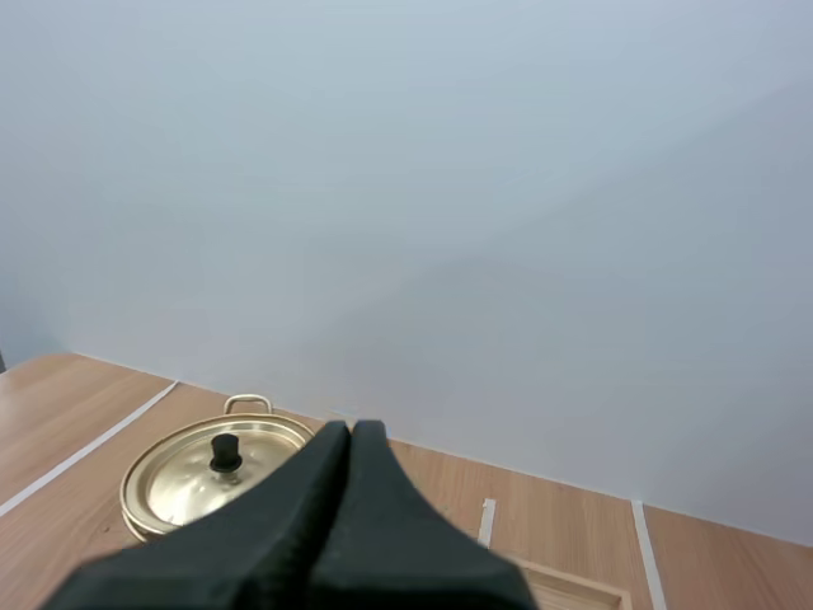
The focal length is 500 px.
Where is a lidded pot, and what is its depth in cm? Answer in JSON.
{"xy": [216, 470], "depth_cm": 42.6}
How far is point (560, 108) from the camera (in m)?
0.45
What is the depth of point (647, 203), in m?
0.45
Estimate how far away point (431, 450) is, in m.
0.62
